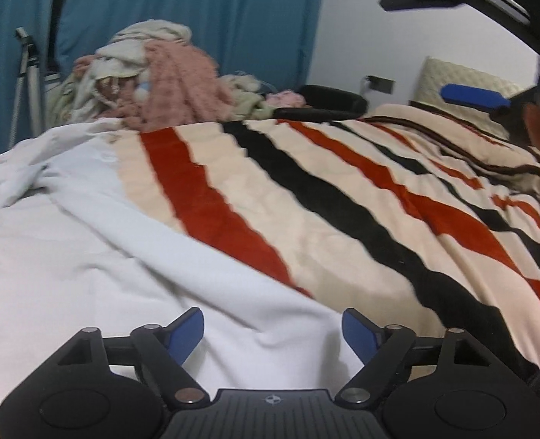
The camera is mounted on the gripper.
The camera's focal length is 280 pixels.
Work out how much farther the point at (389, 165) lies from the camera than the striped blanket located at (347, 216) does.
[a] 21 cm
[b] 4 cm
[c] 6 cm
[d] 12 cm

[a] 21 cm

